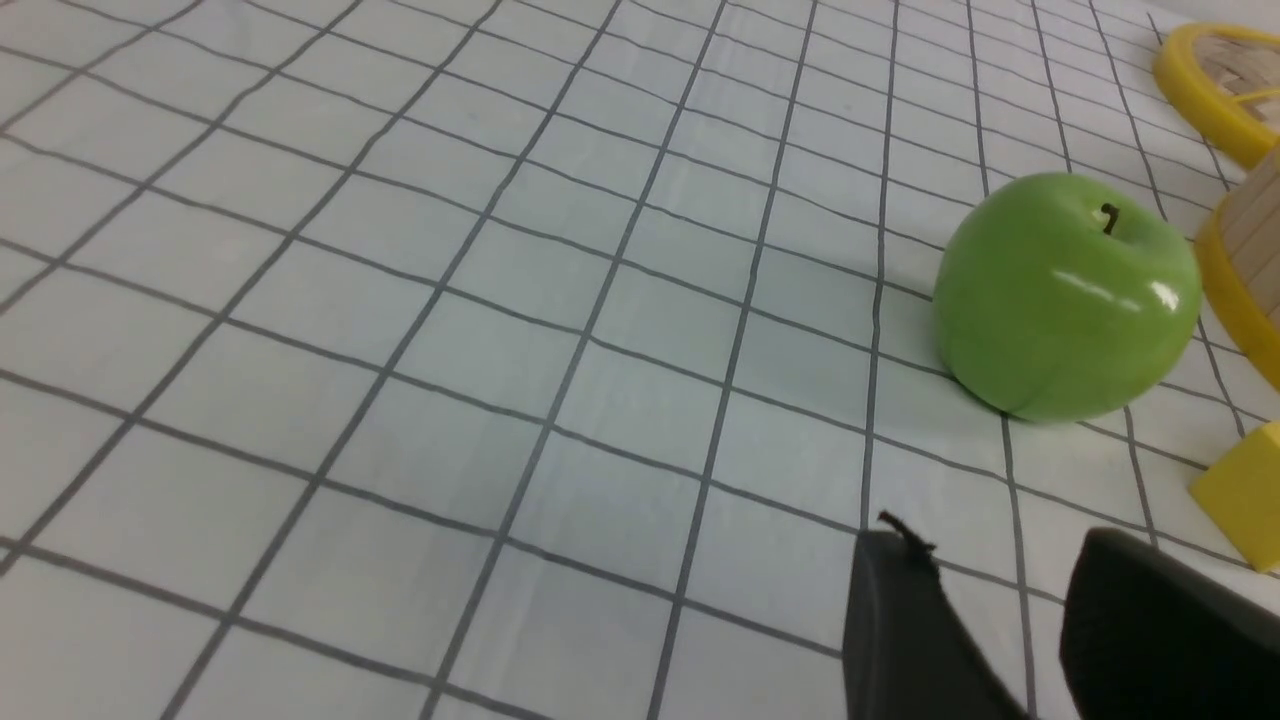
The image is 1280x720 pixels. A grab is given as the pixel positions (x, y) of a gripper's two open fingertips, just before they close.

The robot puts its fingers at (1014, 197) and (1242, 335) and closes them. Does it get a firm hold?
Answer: No

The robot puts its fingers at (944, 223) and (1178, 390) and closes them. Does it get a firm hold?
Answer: Yes

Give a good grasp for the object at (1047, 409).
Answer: [[941, 226], [1182, 384]]

